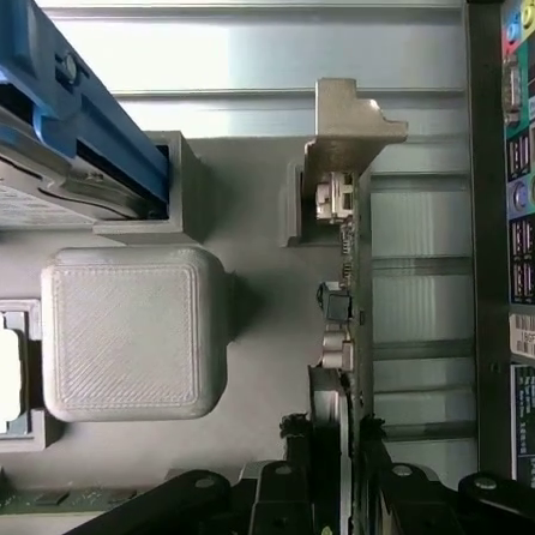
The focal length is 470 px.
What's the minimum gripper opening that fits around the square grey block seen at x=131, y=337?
The span of the square grey block seen at x=131, y=337 from edge to edge is 2.9 cm.

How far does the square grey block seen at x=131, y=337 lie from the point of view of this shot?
The camera is separated from the square grey block seen at x=131, y=337 by 7.4 cm.

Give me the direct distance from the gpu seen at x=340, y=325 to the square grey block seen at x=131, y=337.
From the gpu seen at x=340, y=325 to the square grey block seen at x=131, y=337 it is 9.0 cm.

